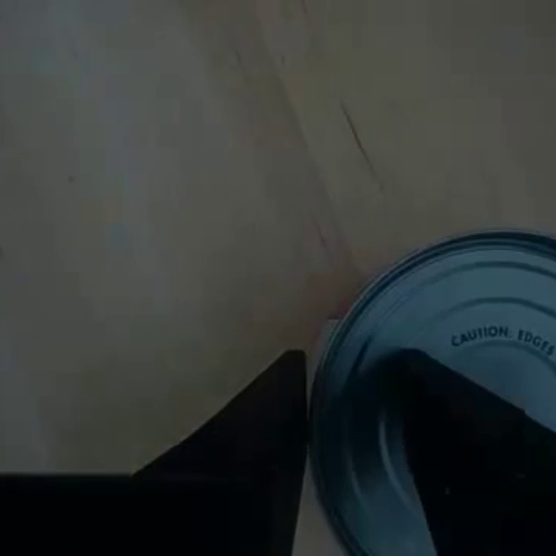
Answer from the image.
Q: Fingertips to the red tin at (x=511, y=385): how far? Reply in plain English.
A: 33 millimetres in a straight line.
